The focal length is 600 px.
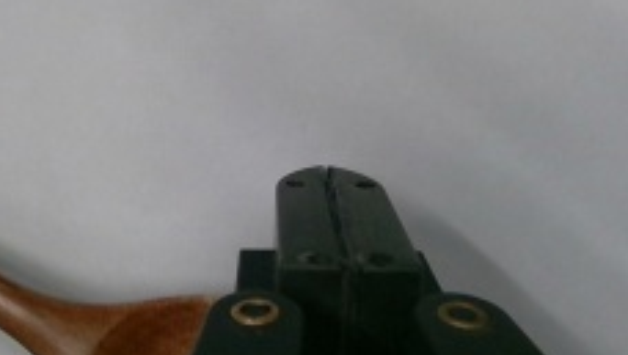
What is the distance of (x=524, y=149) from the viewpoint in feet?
0.404

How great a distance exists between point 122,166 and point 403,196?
5.9 cm

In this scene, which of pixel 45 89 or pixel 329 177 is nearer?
pixel 329 177

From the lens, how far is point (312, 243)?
0.256ft

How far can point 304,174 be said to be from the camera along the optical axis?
0.110 m

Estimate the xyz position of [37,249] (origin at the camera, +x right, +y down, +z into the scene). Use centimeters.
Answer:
(-5.8, 1.5, 12.1)

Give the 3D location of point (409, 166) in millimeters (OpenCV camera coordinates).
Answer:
(19, -2, 123)

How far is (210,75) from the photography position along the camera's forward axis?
0.435ft

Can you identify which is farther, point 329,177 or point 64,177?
point 64,177

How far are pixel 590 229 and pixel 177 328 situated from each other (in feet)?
0.259

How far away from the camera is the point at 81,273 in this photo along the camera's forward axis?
11.9 cm

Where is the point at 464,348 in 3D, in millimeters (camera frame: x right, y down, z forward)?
(16, 18, 65)

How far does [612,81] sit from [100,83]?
0.360 ft

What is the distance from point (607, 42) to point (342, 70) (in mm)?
55

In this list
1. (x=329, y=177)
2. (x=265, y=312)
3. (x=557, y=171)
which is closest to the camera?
(x=265, y=312)

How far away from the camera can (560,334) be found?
0.112 metres

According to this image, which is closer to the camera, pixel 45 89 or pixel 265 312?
pixel 265 312

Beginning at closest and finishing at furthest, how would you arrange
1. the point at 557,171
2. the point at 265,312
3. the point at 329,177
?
the point at 265,312 → the point at 329,177 → the point at 557,171

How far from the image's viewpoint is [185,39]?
0.136 meters

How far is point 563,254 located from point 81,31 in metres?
0.115

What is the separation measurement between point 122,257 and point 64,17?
62 mm

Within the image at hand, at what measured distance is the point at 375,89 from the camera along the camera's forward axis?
129mm

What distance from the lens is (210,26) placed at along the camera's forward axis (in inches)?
5.38
